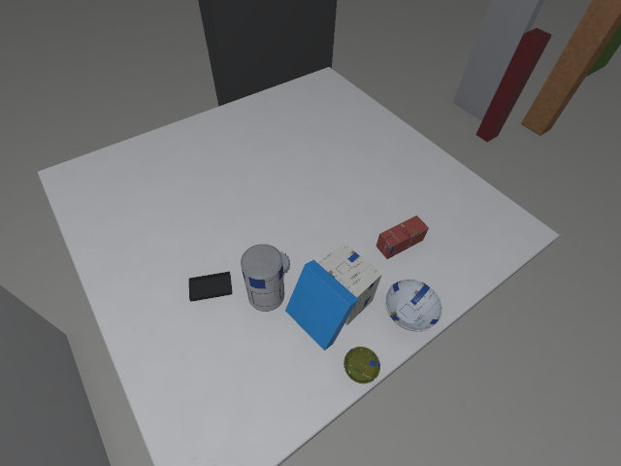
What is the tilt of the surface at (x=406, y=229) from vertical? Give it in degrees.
90
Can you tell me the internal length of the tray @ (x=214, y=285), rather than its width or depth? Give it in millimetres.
72
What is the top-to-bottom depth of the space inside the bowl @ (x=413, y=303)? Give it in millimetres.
30
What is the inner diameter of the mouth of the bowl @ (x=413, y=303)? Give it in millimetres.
95
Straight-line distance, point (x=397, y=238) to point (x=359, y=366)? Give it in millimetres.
249
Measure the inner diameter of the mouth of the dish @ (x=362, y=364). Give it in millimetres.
56
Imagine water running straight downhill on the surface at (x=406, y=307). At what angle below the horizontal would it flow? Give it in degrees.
0
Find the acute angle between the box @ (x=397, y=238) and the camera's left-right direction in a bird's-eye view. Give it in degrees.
31
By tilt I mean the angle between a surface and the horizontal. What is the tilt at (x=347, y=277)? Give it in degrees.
0
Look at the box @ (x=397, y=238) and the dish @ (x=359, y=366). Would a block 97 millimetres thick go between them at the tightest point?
Yes
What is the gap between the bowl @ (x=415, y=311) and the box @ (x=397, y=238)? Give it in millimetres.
65
